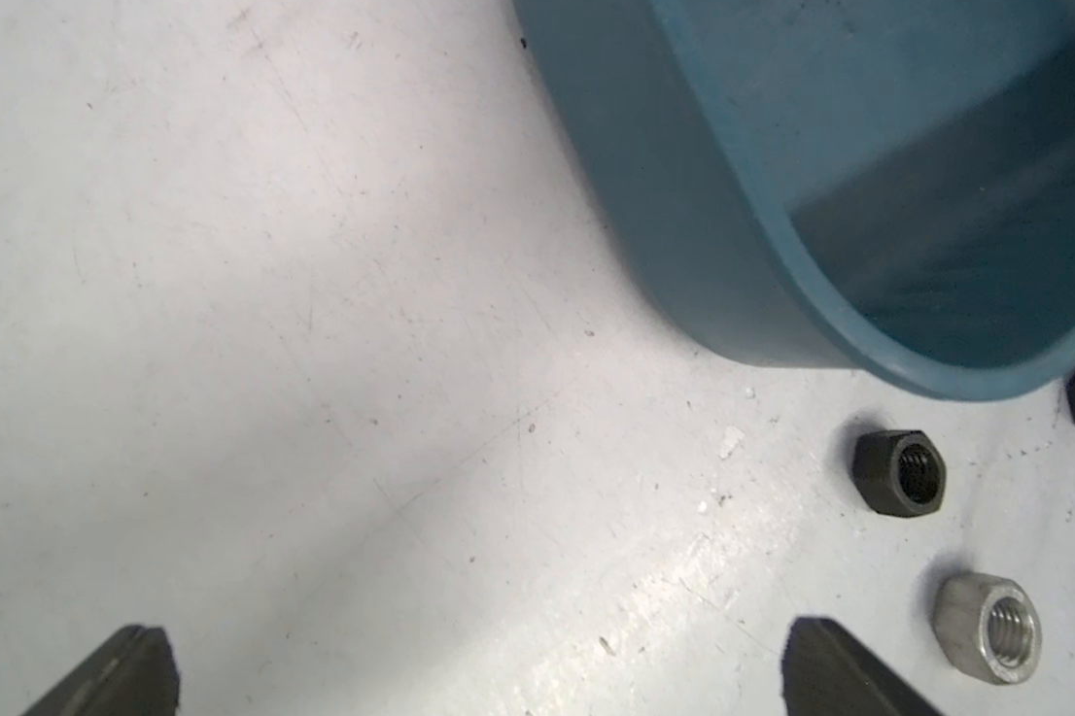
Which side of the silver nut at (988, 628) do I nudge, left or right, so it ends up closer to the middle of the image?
right
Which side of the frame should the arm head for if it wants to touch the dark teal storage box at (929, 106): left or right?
right
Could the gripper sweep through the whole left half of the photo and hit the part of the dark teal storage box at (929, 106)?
no
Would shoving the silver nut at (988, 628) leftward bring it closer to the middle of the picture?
yes
